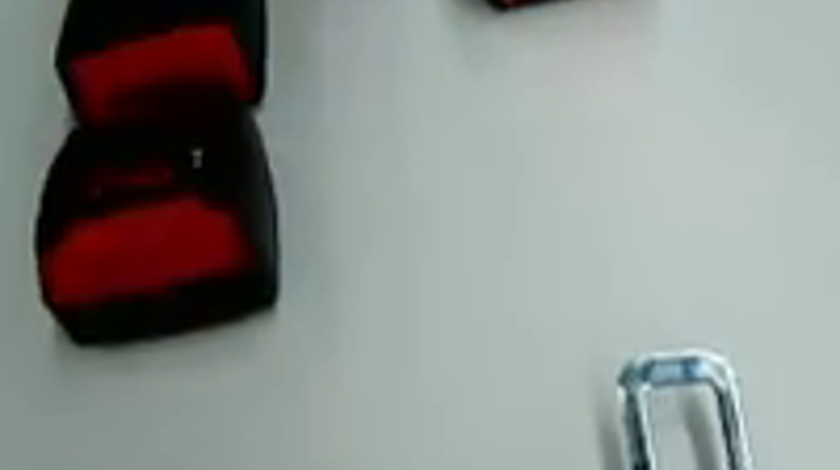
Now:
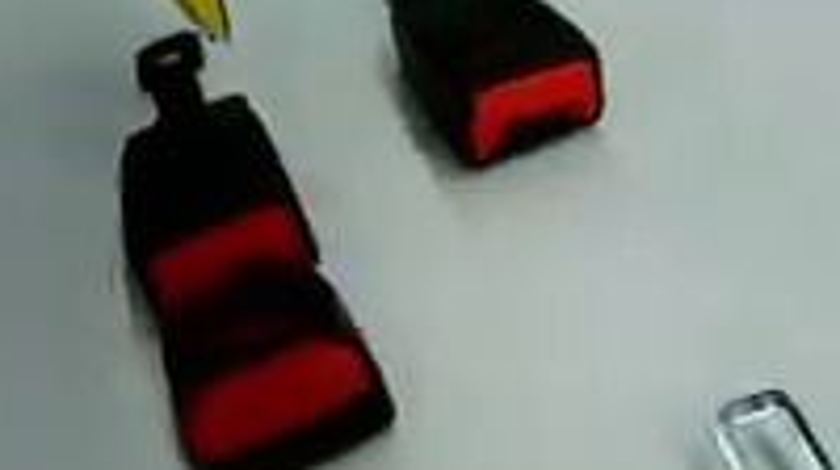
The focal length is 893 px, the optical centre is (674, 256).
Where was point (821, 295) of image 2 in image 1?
[835, 268]
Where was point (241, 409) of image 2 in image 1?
[101, 261]
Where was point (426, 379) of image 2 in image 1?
[350, 246]
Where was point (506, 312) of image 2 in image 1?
[455, 194]
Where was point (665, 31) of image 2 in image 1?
out of view
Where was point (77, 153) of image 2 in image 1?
out of view
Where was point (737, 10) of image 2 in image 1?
out of view
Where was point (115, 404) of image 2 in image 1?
[28, 206]
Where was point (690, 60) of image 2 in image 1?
out of view
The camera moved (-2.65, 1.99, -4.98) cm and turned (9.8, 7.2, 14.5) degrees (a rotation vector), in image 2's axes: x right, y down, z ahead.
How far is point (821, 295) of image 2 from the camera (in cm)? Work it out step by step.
Same point in image 1: (835, 268)
Lens distortion: small
With the camera's turn undone = (835, 268) rotated by (-9.8, -7.2, -14.5) degrees = (741, 393)
Shift in y = 393 − 295 = 98 px
Pixels from centre = 393 − 256 = 137 px
Depth = (focal length × move down − pixels from centre × move ahead) ÷ shift = (893 × 1.99 − 137 × (-4.98)) ÷ 98 = (1777.07 − (-682.26)) ÷ 98 = 2459.33 ÷ 98 = 25.1 cm
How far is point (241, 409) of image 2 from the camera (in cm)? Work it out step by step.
Same point in image 1: (101, 261)
Lens distortion: too large to triangulate
Estimated depth ≈ 18.3 cm
